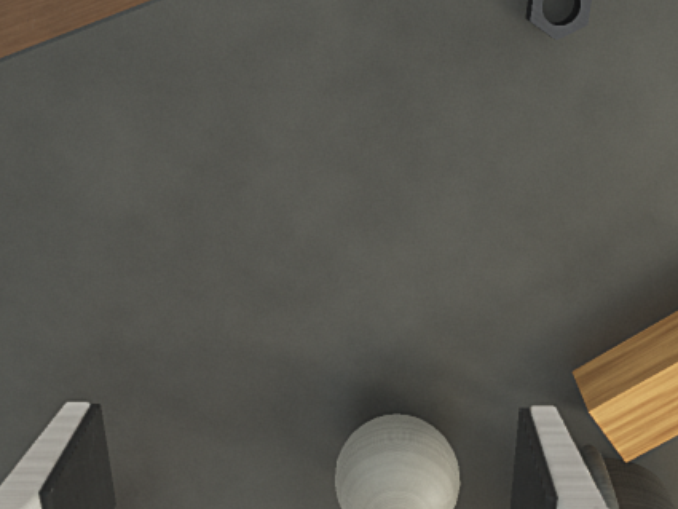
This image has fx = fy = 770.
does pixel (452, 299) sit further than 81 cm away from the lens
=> no
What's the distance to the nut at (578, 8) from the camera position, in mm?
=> around 339 mm
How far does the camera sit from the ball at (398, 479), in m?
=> around 0.382 m
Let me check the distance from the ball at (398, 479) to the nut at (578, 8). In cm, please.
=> around 23.8 cm
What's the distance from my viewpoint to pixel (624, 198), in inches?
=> around 15.0 in
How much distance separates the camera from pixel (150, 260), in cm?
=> around 41.1 cm
